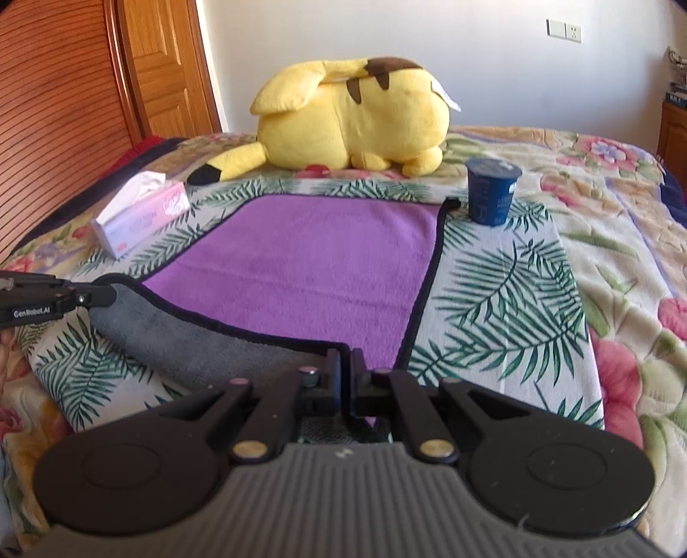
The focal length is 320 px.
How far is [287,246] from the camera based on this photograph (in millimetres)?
335

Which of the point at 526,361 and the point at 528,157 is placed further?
the point at 528,157

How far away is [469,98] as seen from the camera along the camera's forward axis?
1220 mm

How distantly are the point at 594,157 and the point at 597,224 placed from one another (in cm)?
34.2

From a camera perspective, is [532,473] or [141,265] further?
[141,265]

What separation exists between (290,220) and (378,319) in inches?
7.77

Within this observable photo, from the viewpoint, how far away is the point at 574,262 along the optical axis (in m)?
0.301

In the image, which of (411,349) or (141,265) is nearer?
(411,349)

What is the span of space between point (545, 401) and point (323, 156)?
519 millimetres

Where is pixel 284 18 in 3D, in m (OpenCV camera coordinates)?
(-0.319, -1.367, 1.204)

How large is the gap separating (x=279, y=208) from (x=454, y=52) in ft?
4.258

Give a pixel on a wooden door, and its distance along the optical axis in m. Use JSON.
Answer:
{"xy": [163, 65], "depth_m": 1.185}

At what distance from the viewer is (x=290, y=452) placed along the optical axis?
55mm

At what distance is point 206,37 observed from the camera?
4.422ft

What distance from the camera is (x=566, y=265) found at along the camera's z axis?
0.269 metres

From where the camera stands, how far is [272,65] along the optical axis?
141.2 centimetres

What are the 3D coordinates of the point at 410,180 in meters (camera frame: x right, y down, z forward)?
(0.114, -0.179, 0.533)

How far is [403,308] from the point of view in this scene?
0.248m
